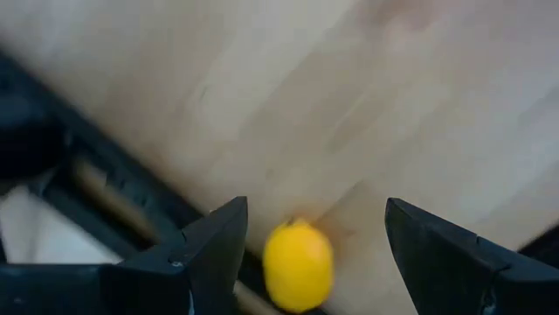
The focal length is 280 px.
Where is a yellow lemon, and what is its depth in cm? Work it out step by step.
Pixel: (298, 261)
Edges: (264, 266), (333, 266)
Size in the image = 333 - 264 = 69 px
Physical size ≈ 5.3 cm
Depth = focal length · physical size / size in the image = 280 · 5.3 / 69 = 21.5 cm
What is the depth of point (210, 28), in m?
0.203
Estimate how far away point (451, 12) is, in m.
0.190
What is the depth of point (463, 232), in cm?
7.6
